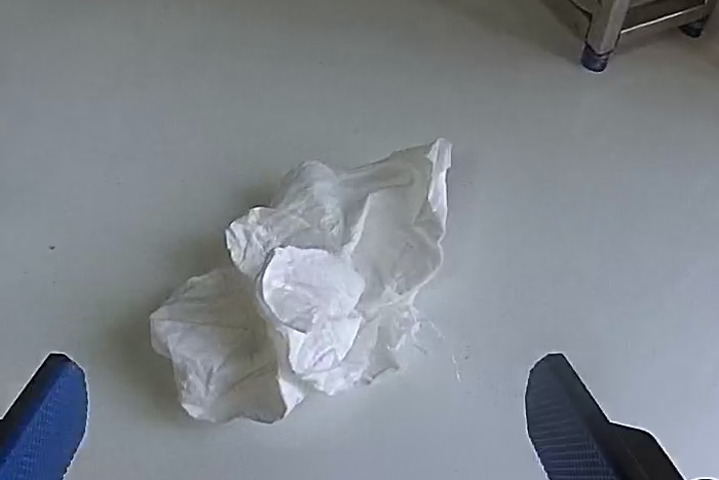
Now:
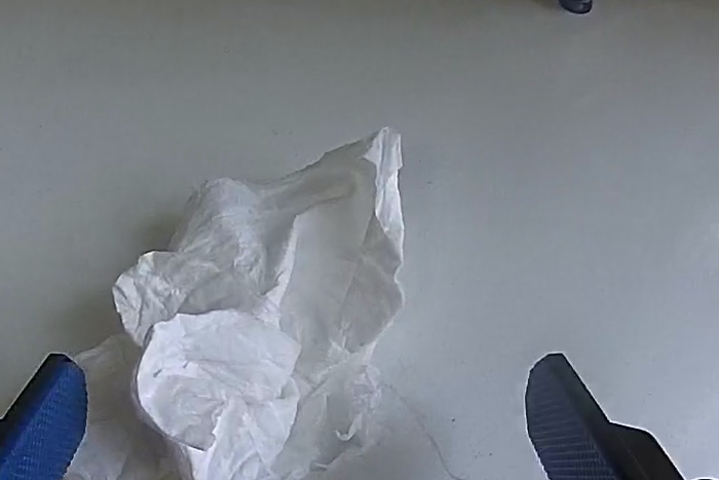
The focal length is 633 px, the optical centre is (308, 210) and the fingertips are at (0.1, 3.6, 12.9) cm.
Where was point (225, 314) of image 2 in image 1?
[318, 252]
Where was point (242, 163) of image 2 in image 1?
[327, 152]
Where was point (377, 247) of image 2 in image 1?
[426, 221]
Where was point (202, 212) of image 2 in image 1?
[299, 183]
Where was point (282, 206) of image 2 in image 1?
[358, 186]
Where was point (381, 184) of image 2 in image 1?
[434, 177]
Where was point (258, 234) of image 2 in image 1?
[339, 204]
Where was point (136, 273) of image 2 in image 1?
[245, 221]
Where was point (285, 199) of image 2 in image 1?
[360, 182]
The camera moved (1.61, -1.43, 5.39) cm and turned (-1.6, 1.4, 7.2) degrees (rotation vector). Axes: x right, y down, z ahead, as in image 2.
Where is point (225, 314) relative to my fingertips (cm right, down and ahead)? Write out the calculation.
In image 1: (318, 252)
Lens distortion: small
Corrected for the turn = (318, 252) rotated by (1.6, -1.4, -7.2) degrees = (307, 234)
Shift in x = 307 - 225 = 82 px
Pixels from centre = 307 - 308 = -1 px
Depth = (focal length × move right - pixels from centre × move ahead) / shift = (633 × 1.61 - (-1) × 5.39) / 82 = (1019.13 - (-5.39)) / 82 = 1024.52 / 82 = 12.5 cm
Right of the camera = (x - centre x) × depth / focal length = (225 - 308) × 12.5 / 633 = -1.6 cm
Down from the camera = (y - centre y) × depth / focal length = (314 - 210) × 12.5 / 633 = 2.1 cm
Offset = (right, down, depth) - fingertips = (-1.6, 2.1, 12.5) - (0.1, 3.6, 12.9) = (-1.7, -1.5, -0.4) cm
Would closing now pinch that exact spot? maybe
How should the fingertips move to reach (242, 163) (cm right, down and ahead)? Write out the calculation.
In image 1: (327, 152)
Lens distortion: small
Corrected for the turn = (327, 152) rotated by (1.6, -1.4, -7.2) degrees = (303, 133)
Shift in x = 303 - 242 = 61 px
Pixels from centre = 303 - 308 = -5 px
Depth = (focal length × move right - pixels from centre × move ahead) / shift = (633 × 1.61 - (-5) × 5.39) / 61 = (1019.13 - (-26.95)) / 61 = 1046.08 / 61 = 17.1 cm
Right of the camera = (x - centre x) × depth / focal length = (242 - 308) × 17.1 / 633 = -1.8 cm
Down from the camera = (y - centre y) × depth / focal length = (163 - 210) × 17.1 / 633 = -1.3 cm
Offset = (right, down, depth) - fingertips = (-1.8, -1.3, 17.1) - (0.1, 3.6, 12.9) = (-1.9, -4.9, 4.2) cm
Would closing now pinch that exact spot? no
